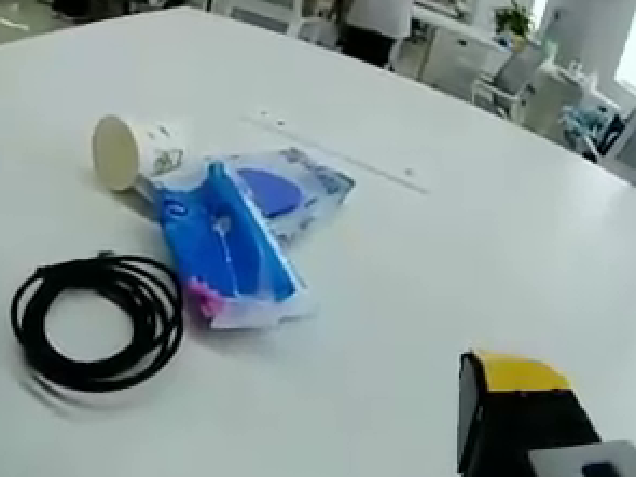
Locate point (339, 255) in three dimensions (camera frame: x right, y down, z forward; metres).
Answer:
(0.021, 0.017, 0.440)

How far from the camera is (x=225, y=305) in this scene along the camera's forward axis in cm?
29.8

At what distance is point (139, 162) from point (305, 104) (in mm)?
422

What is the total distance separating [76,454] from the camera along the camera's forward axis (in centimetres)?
20.8

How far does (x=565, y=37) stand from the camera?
14.463 feet

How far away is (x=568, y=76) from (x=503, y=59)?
0.503 m

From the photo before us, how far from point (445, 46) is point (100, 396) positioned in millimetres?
3196

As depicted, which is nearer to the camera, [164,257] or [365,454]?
[365,454]

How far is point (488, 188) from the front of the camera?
695 millimetres

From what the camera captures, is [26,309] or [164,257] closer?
[26,309]

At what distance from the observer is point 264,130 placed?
61.1cm

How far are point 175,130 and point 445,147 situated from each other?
51.3cm

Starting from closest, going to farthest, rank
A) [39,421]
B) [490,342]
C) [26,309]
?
[39,421] → [26,309] → [490,342]

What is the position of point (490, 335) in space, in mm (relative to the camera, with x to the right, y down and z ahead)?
(168, 96, 411)

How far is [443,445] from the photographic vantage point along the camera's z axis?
0.297m

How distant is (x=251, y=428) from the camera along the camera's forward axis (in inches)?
10.47

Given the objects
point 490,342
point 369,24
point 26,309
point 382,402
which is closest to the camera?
point 26,309

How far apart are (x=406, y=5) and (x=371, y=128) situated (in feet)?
7.087

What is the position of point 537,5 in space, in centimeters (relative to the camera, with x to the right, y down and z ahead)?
(294.9, -265.9, 471.8)

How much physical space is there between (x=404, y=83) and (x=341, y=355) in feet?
2.956

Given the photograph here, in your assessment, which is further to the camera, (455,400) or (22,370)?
(455,400)

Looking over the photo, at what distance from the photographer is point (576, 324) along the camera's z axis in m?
0.466

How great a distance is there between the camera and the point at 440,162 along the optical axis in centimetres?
72.0
